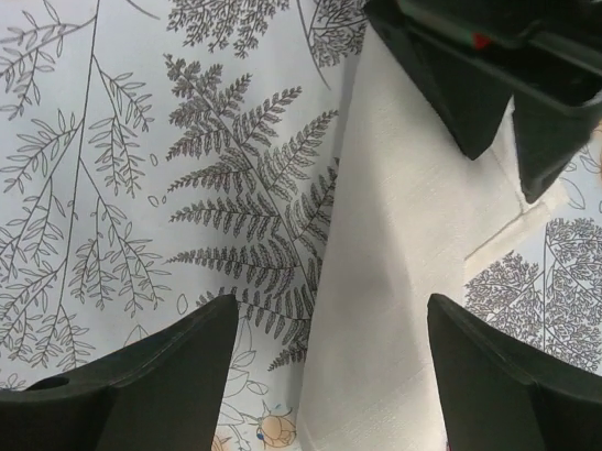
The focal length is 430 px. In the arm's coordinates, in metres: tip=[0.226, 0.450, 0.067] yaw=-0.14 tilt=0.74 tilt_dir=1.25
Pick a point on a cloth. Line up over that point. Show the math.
Cloth: at (424, 216)
Spot straight below the gripper: (318, 281)
Gap right in the image: about 0.041 m
Gap up in the image: about 0.028 m
Image right, in the arm's axes = (cos(yaw), sin(yaw)) = (cos(-0.14), sin(-0.14)) = (0.990, -0.140)
Image up, in the arm's axes = (-sin(yaw), cos(yaw)) = (0.140, 0.990)
Move = gap right * image right + gap up * image up = 0.041 * (0.990, -0.140) + 0.028 * (0.140, 0.990) = (0.045, 0.022) m
Target = tip + move = (0.226, 0.450) + (0.045, 0.022) = (0.271, 0.472) m
Distance to move = sqrt(0.045^2 + 0.022^2) = 0.050 m
Lined up to begin with (within 0.02 m)? 0.050 >= 0.02, so no
